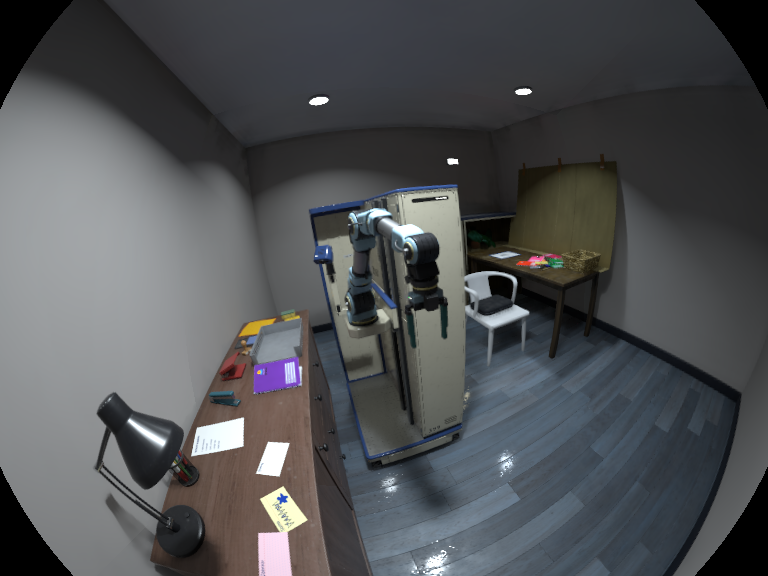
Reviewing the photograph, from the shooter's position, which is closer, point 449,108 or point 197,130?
point 197,130

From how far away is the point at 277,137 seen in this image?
232.4cm

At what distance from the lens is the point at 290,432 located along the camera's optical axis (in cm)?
68.1

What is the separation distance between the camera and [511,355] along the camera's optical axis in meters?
2.109

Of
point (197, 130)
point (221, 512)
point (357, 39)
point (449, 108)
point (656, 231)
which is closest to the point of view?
point (221, 512)

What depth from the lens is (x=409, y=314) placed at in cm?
62.0

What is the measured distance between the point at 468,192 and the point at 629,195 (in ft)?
6.976

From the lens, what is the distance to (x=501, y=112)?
2218 millimetres

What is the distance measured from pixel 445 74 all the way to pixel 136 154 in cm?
199.4

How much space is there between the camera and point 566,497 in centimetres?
76.2

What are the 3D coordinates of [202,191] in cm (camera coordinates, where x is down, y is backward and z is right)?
(-59.8, -122.4, -112.4)

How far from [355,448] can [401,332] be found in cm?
91.4

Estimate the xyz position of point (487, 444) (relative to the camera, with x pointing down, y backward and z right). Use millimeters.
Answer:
(971, -1289, 642)

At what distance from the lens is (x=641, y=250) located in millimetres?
1474

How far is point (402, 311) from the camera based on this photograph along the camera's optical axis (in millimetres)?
1137

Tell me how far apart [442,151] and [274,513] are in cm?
362.3

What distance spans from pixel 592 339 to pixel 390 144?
10.439 feet

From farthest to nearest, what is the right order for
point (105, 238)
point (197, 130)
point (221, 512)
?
point (197, 130) > point (105, 238) > point (221, 512)

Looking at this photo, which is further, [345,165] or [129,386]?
[345,165]

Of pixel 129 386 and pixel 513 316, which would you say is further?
pixel 513 316

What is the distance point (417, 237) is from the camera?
0.562 meters

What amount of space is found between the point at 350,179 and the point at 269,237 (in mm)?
1159

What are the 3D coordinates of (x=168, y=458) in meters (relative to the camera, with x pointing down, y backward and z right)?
(0.232, -0.201, -0.293)
